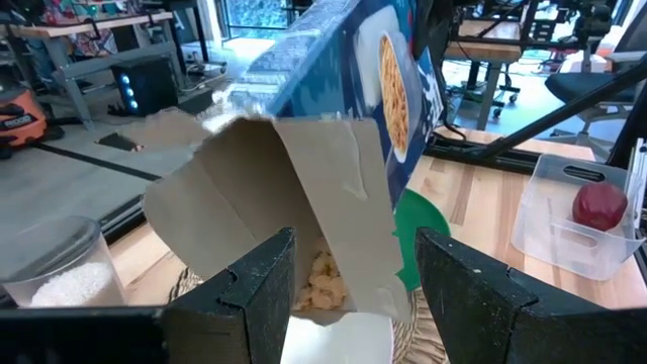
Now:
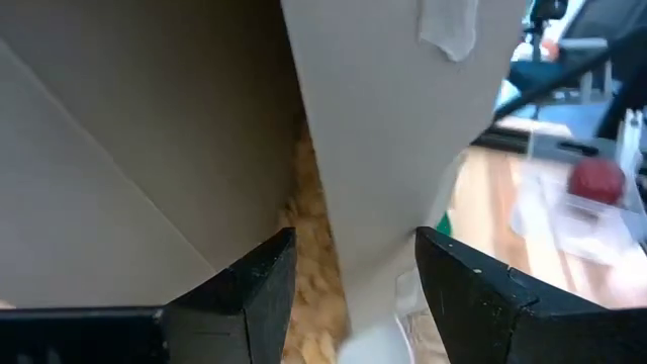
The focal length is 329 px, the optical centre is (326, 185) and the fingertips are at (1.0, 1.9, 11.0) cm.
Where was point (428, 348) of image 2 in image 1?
[424, 338]
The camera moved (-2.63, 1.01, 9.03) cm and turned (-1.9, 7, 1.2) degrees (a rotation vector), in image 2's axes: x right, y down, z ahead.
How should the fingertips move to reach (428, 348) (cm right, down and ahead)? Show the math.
Same point in image 1: (424, 338)
Lens distortion: small
Corrected for the turn = (424, 338) rotated by (1.9, -7, -1.2) degrees = (383, 319)
Parallax in x = 383 - 428 = -45 px
Pixels from centre = 383 - 326 = 57 px
Depth = (focal length * move right - pixels from centre * move ahead) / parallax = (329 * (-2.63) - 57 * 9.03) / (-45) = (-865.27 - 514.71) / (-45) = -1379.98 / (-45) = 30.7 cm
Right of the camera ~ 9.6 cm
Down from the camera ~ 15.4 cm
From the fingertips = (right, down, depth) - fingertips = (9.6, 15.4, 30.7) - (1.0, 1.9, 11.0) = (8.6, 13.5, 19.7) cm
Between the fingers? no
